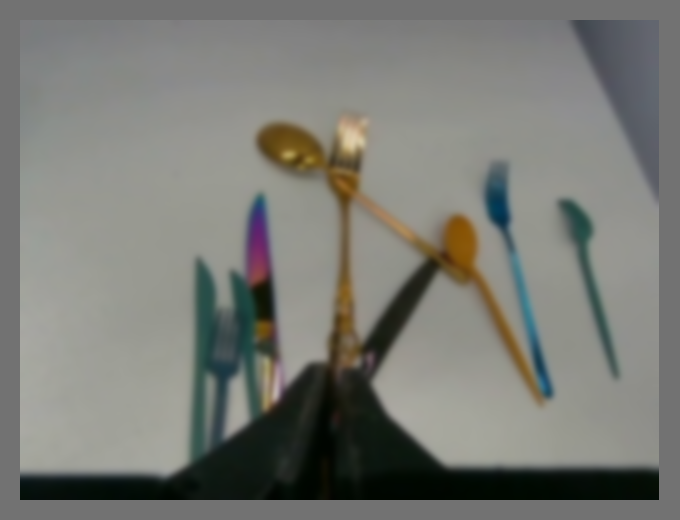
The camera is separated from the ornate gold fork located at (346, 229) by 459 millimetres.
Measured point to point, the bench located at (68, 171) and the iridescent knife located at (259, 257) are 139 millimetres apart.
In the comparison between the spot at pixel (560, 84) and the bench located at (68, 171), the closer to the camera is the bench located at (68, 171).
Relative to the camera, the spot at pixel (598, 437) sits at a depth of 481 millimetres.
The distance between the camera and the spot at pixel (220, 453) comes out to 88 millimetres.
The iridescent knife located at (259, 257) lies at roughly 425 millimetres from the camera.
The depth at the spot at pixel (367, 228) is 469 millimetres.
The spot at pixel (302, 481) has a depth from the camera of 74 millimetres.
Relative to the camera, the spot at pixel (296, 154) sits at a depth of 461 millimetres.
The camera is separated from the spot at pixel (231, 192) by 436 millimetres.
